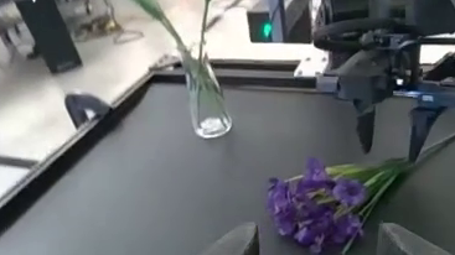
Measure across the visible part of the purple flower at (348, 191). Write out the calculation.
True span ≈ 3.2 cm
Opposite edges: (335, 187), (365, 198)
Span in pixels = √((365 − 335)² + (198 − 187)²) = 32 px
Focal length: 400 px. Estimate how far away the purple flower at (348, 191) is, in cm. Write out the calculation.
Distance from the camera = focal length × true span / span in pixels = 400 × 3.2 / 32 = 40.0 cm
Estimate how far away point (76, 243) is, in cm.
46.4
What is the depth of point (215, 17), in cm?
353.2
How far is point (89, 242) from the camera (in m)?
0.463
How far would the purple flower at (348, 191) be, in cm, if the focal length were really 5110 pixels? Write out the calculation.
Distance from the camera = focal length × true span / span in pixels = 5110 × 3.2 / 32 = 511.0 cm
